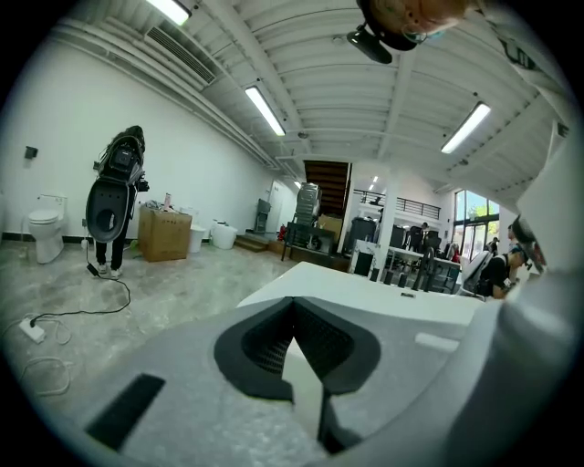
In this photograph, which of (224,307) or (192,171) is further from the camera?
(192,171)

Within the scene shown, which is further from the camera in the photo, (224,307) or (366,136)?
(366,136)

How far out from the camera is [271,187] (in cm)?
494.7

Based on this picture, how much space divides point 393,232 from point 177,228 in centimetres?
414.7

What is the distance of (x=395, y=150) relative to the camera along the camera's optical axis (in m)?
2.422

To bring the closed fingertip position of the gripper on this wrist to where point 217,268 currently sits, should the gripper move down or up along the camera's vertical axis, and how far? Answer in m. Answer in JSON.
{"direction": "down", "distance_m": 0.517}

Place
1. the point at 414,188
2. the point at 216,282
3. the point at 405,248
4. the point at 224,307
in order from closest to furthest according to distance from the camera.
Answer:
the point at 224,307 < the point at 216,282 < the point at 405,248 < the point at 414,188

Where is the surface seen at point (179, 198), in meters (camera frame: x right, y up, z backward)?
(-2.095, 0.572, -2.103)

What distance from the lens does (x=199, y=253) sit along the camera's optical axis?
213.8 cm

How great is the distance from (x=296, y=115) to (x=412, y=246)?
13.563 ft

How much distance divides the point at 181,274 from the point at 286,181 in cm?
504.8

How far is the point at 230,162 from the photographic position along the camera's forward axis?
3008mm

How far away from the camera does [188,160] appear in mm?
2070

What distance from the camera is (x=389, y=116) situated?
1534mm

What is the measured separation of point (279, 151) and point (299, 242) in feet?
8.942

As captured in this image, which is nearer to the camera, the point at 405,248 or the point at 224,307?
the point at 224,307

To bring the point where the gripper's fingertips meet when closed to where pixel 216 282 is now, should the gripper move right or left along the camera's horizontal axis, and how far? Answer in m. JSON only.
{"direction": "left", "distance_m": 0.877}

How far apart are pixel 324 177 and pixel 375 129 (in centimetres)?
210.8

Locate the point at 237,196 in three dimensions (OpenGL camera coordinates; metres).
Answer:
(-1.467, 0.884, -3.529)

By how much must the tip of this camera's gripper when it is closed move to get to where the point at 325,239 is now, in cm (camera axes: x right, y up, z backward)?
(83.7, -21.0, -326.5)

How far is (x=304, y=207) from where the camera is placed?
3.585 m

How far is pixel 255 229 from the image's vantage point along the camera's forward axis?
165.94 inches

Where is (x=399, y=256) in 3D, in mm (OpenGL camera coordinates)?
(2317, -601, -2479)

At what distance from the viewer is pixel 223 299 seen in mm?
1137

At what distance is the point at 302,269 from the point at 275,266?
69.43 inches

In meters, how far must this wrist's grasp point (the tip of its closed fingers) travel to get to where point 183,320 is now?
1.154

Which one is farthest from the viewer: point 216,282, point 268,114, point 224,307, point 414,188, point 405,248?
point 414,188
